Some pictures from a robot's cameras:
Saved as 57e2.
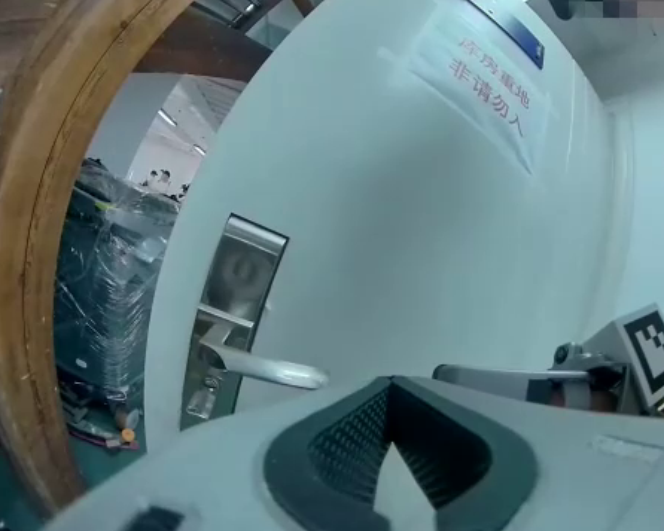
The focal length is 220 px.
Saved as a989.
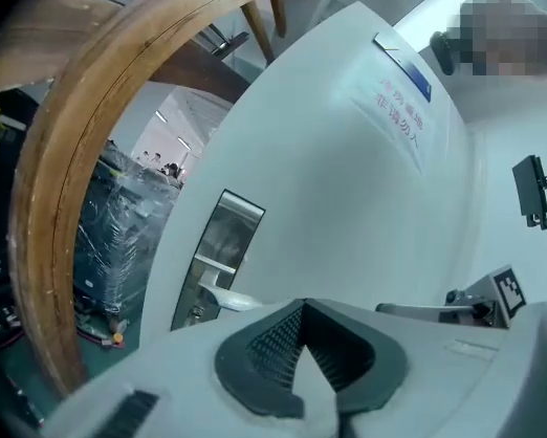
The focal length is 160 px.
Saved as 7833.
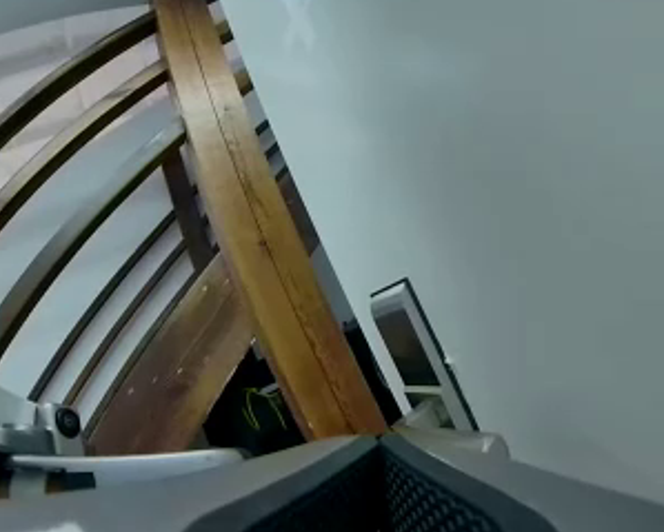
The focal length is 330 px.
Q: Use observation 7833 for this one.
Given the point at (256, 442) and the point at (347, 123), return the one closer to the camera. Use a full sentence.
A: Between the point at (256, 442) and the point at (347, 123), the lens is nearest to the point at (347, 123).
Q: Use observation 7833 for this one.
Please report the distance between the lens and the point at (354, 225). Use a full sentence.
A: The range from the camera to the point at (354, 225) is 32.1 cm.
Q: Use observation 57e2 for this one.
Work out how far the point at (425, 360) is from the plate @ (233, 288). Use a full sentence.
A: The segment joining the point at (425, 360) and the plate @ (233, 288) has a length of 27.1 cm.
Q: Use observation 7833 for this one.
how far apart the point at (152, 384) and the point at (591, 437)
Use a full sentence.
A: The distance separating the point at (152, 384) and the point at (591, 437) is roughly 76.5 cm.
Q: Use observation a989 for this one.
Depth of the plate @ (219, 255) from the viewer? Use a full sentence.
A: From the look of it, the plate @ (219, 255) is 22.8 cm from the camera.
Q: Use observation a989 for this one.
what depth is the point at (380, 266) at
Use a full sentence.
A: The camera is separated from the point at (380, 266) by 29.1 cm.
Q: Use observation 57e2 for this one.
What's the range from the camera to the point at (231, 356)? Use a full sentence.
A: In camera coordinates, the point at (231, 356) has a depth of 19.8 cm.
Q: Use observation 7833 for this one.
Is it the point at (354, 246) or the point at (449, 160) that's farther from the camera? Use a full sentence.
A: Measured from the camera, the farther of the point at (354, 246) and the point at (449, 160) is the point at (354, 246).
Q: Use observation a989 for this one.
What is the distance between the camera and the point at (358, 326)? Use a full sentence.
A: The point at (358, 326) is at a depth of 6.1 cm.
